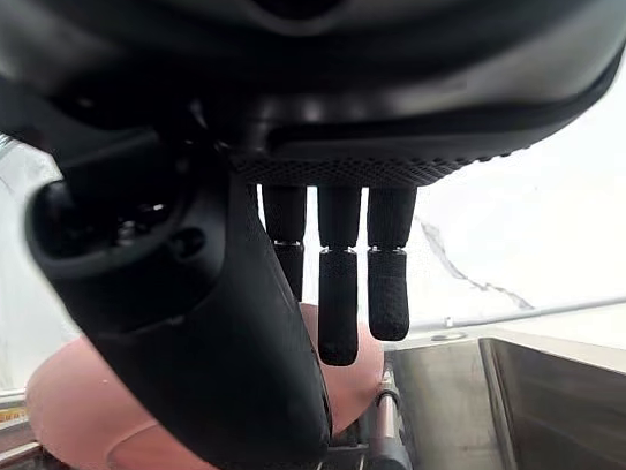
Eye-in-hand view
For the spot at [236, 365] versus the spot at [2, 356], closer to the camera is the spot at [236, 365].
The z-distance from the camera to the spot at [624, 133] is 41 cm.
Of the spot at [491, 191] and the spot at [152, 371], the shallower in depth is the spot at [152, 371].
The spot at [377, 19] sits 4 cm from the camera.
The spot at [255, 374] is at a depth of 7 cm.
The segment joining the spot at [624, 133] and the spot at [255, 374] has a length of 53 cm.
